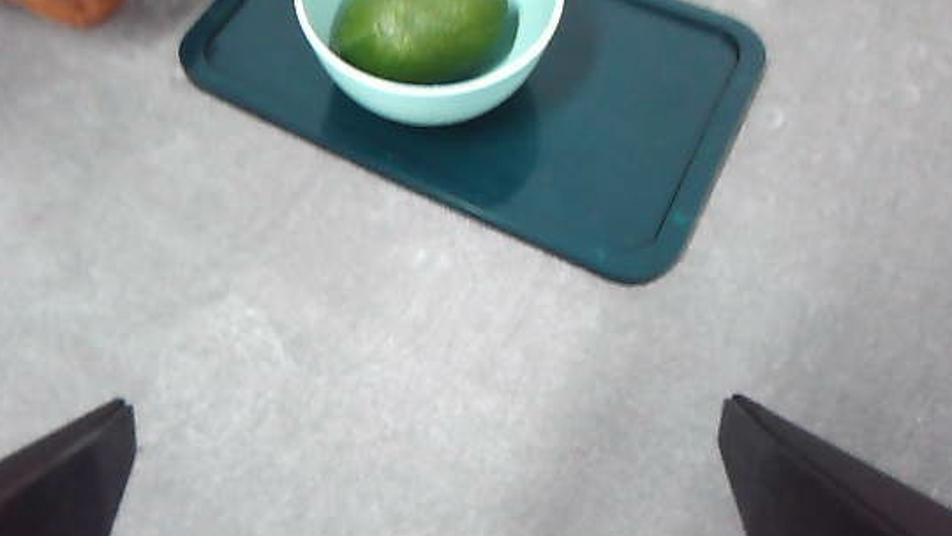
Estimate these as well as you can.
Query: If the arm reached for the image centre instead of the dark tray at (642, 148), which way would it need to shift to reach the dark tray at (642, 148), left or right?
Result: right
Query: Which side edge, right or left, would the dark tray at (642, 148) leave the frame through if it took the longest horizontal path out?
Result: left
